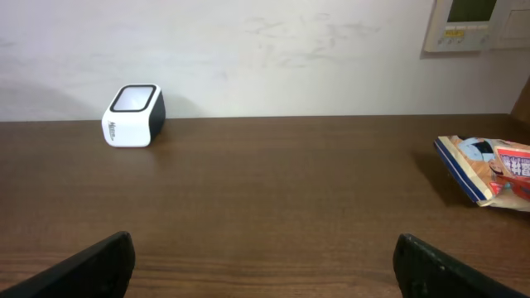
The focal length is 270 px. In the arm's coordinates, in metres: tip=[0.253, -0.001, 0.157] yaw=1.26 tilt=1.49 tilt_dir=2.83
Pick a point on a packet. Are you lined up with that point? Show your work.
Packet: pixel (490, 170)
Where the gripper would land if lowered vertically: below the image
Offset right in the image: about 0.285 m
Offset up in the image: about 0.218 m
Image right, in the arm's axes = (cos(yaw), sin(yaw)) = (cos(1.26), sin(1.26)) = (0.306, 0.952)
Image up, in the arm's axes = (-sin(yaw), cos(yaw)) = (-0.952, 0.306)
Move = offset right * image right + offset up * image up = 0.285 * (0.306, 0.952) + 0.218 * (-0.952, 0.306) = (-0.120, 0.338) m
New position = tip + move = (0.253, -0.001) + (-0.120, 0.338) = (0.133, 0.337) m
Length of the move = sqrt((-0.120)^2 + 0.338^2) = 0.359 m
Lined up (within 0.02 m)? 0.359 >= 0.02, so no
